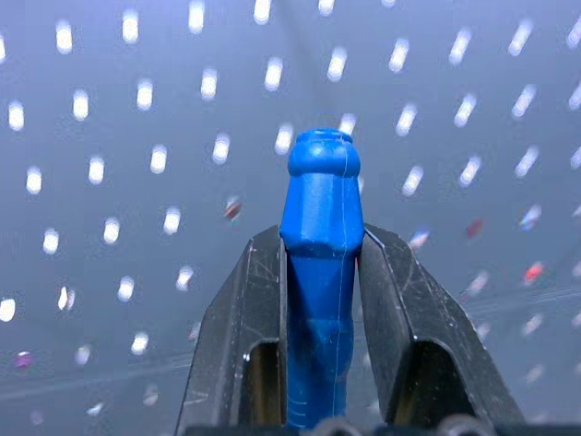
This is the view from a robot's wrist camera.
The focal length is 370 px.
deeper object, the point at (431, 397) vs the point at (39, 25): the point at (39, 25)
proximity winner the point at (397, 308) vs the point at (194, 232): the point at (397, 308)
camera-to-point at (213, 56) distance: 5.2 inches
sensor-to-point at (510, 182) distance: 5.7 inches
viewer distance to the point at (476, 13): 5.3 inches
